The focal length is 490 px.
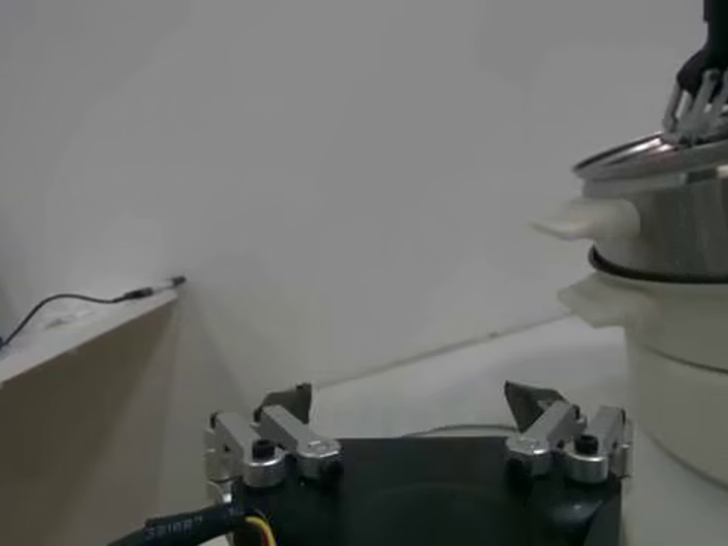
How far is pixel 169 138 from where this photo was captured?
0.687 meters

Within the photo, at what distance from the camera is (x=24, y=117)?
70.2 centimetres

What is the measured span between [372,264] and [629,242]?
1.384 ft

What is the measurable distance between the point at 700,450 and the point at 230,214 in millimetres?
601

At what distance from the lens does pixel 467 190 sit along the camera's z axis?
66.2 centimetres

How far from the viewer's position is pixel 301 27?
64.1 centimetres

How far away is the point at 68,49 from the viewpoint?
676mm

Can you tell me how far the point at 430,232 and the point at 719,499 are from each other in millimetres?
452

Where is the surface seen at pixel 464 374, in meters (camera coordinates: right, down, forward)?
(0.126, 0.126, 0.601)

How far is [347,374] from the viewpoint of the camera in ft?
2.384

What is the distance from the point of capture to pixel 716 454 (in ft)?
0.936

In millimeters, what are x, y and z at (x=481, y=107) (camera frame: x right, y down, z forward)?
(156, -219, 640)

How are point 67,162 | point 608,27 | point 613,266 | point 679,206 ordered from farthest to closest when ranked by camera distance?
point 67,162
point 608,27
point 613,266
point 679,206

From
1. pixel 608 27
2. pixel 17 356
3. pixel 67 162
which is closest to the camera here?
pixel 17 356

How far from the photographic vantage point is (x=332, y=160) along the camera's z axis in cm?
67.1

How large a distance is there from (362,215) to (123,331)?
0.403 meters

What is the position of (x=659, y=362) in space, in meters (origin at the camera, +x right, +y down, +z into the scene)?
(0.197, 0.060, 0.314)

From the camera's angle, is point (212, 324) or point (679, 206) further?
point (212, 324)

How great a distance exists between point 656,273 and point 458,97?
1.395 feet

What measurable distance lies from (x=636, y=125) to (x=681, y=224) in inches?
17.47

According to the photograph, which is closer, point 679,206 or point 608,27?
point 679,206

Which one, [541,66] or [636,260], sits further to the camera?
[541,66]

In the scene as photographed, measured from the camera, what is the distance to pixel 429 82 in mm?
640
